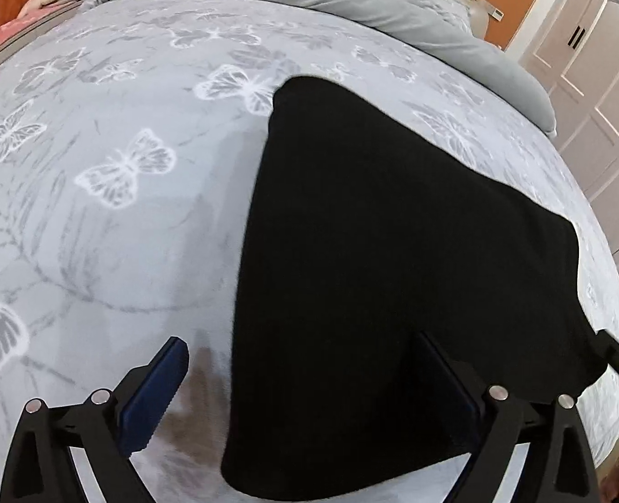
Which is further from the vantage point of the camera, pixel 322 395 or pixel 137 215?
pixel 137 215

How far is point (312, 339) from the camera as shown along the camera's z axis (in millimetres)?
109

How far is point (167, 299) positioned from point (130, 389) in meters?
0.066

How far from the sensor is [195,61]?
10.16 inches

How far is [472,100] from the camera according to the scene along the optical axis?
1.615ft

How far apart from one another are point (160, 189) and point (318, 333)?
0.133m

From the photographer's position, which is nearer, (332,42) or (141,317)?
(141,317)

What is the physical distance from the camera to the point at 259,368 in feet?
0.340

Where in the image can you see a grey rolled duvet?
[390, 0]

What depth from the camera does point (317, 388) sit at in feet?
0.336

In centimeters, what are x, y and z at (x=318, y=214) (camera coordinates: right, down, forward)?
(0.4, -1.7, 12.8)

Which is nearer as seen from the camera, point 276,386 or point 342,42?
point 276,386

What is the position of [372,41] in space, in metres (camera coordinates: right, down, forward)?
(0.153, -0.491, 0.509)

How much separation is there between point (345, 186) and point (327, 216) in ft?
0.066

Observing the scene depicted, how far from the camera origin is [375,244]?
13.2 cm

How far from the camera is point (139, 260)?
133 mm

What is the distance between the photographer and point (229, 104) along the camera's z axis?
223mm

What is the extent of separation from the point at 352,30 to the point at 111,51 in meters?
0.542
